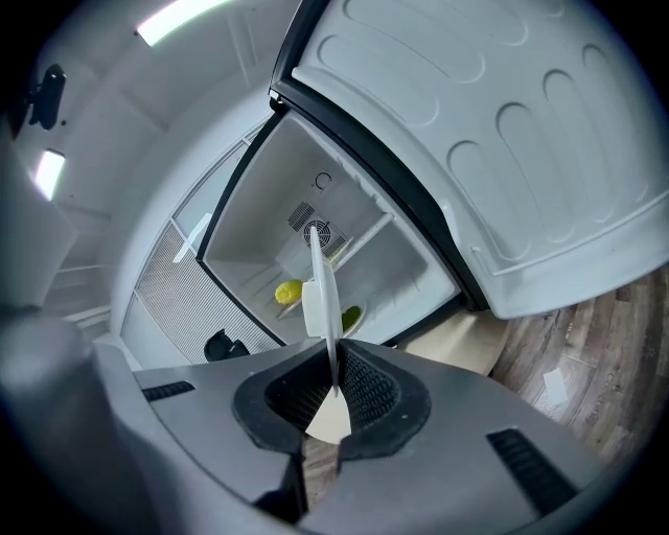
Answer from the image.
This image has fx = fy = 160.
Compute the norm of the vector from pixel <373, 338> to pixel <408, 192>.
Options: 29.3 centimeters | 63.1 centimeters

29.3 centimeters

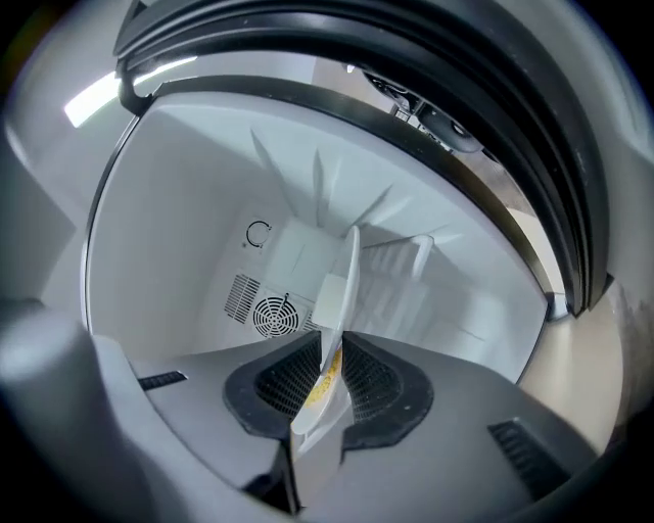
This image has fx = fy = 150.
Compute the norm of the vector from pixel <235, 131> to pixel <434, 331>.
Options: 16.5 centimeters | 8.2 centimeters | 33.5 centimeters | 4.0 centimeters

33.5 centimeters

